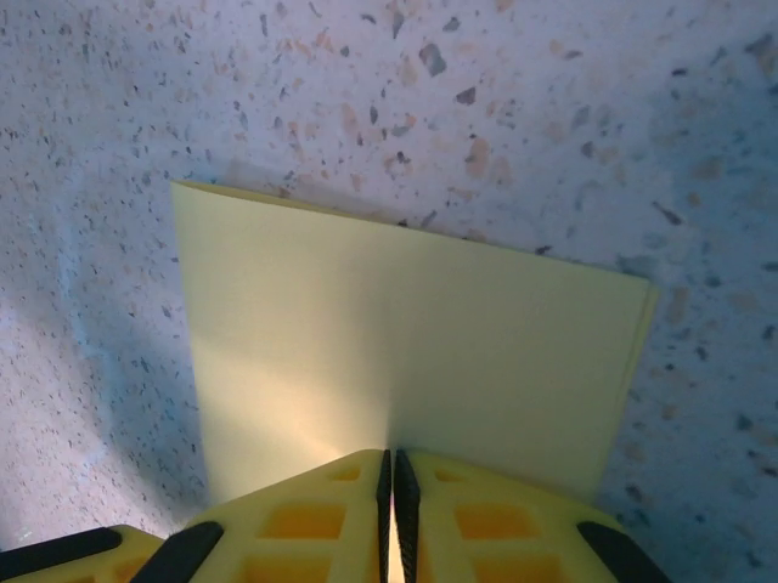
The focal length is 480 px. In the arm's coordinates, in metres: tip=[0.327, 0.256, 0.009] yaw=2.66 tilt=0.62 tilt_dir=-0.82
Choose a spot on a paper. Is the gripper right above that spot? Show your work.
Paper: pixel (347, 334)
Going straight down, the gripper lands at: (397, 473)
Gap right in the picture ≈ -0.010 m
Gap up in the picture ≈ 0.028 m
Picture right, in the arm's axes = (cos(yaw), sin(yaw)) = (cos(2.66), sin(2.66)) = (-0.886, 0.463)
Picture up, in the arm's axes = (-sin(yaw), cos(yaw)) = (-0.463, -0.886)
Move = gap right × picture right + gap up × picture up = -0.010 × (-0.886, 0.463) + 0.028 × (-0.463, -0.886) = (-0.004, -0.029) m
Target = tip + move = (0.327, 0.256) + (-0.004, -0.029) = (0.323, 0.227) m
Length of the move = √((-0.004)² + (-0.029)²) = 0.029 m
Lined up (within 0.02 m)? 0.029 ≥ 0.02, so no
